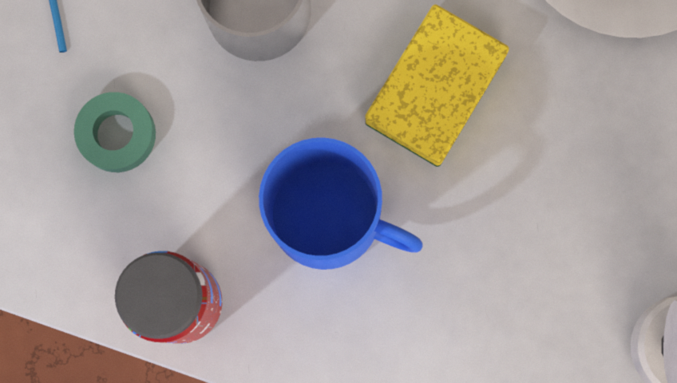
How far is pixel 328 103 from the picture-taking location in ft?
3.364

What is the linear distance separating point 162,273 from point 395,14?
0.979 feet

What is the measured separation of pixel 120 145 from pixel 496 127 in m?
0.299

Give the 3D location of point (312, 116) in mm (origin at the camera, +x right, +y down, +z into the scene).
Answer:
(-21, -60, 1024)

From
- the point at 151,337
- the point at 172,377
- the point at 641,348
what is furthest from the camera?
the point at 172,377

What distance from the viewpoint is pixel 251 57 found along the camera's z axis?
3.345 ft

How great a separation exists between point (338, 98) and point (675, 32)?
0.901 ft

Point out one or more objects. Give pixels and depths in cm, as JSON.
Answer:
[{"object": "mug", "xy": [326, 205], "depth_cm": 101.1}]

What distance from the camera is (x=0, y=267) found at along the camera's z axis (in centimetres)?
101.4

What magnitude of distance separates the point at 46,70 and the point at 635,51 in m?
0.472

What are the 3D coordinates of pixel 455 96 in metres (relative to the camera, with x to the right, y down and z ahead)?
(0.091, -0.073, 0.996)

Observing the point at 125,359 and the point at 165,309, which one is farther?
the point at 125,359

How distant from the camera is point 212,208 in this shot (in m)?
1.017

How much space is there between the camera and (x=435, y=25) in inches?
39.49

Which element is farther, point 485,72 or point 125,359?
point 125,359

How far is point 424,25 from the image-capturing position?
100.3cm

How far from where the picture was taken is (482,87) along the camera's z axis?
996 millimetres

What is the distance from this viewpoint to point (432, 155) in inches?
39.00
